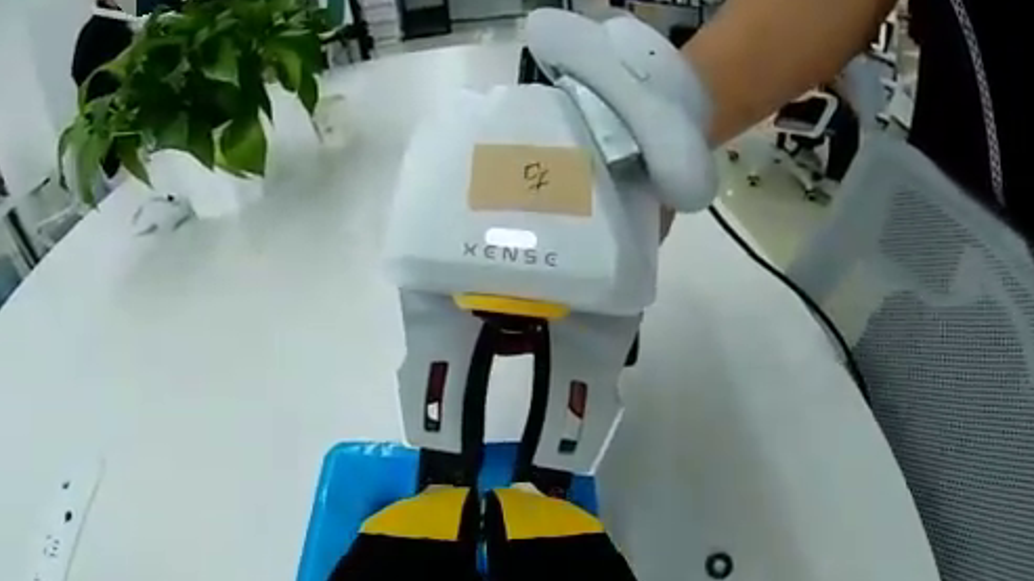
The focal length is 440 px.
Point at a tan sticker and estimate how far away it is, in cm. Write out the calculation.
Pixel: (514, 177)
Edges: (471, 176), (591, 182)
Size in the image = sqrt((591 - 471)^2 + (182 - 176)^2) = 120 px
Real size: about 2.6 cm
Distance = focal length * real size / size in the image = 440 * 2.6 / 120 = 9.5 cm
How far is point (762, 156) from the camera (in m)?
2.143
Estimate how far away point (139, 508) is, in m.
0.210
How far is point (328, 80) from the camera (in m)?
1.265
